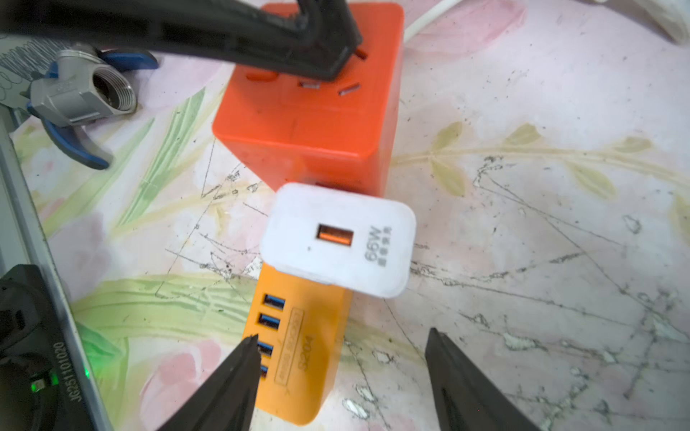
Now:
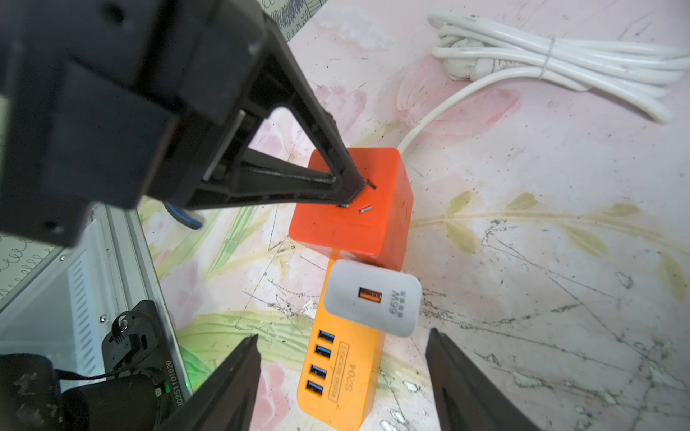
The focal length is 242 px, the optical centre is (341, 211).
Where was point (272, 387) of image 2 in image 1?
[205, 368]
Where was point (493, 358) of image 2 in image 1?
[482, 318]
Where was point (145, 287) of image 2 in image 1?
[26, 248]
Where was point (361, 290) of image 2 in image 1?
[322, 228]
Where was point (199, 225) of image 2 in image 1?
[106, 165]
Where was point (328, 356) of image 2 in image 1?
[276, 326]
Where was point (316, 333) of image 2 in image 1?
[260, 298]
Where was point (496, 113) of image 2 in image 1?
[496, 28]
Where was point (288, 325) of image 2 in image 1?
[227, 291]
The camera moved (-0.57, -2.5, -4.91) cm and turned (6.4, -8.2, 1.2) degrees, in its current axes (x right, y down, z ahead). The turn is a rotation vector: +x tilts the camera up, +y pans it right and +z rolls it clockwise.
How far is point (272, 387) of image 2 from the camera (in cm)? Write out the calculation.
In image 1: (205, 368)
Lens distortion: small, but non-square pixels can throw off triangulation
Estimated depth ≈ 20.7 cm
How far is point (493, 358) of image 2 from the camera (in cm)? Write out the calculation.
In image 1: (482, 318)
Lens distortion: small, but non-square pixels can throw off triangulation
Estimated depth ≈ 16.6 cm
